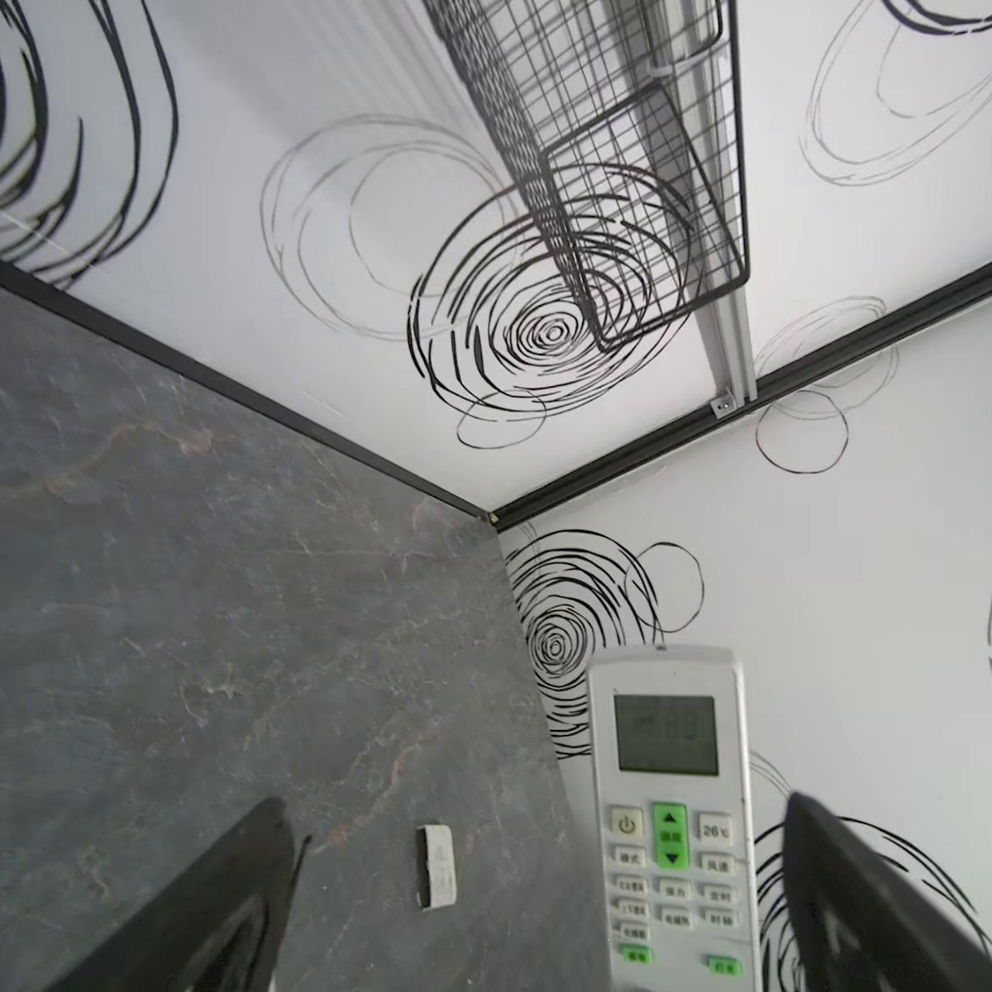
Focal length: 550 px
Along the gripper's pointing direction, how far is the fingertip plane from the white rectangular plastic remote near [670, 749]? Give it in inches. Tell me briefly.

Around 3.0 inches to go.

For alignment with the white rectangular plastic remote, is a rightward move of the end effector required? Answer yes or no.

yes

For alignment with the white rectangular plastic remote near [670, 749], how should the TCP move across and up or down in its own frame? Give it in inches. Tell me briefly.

Move 1.9 inches to the right and 2.8 inches down.

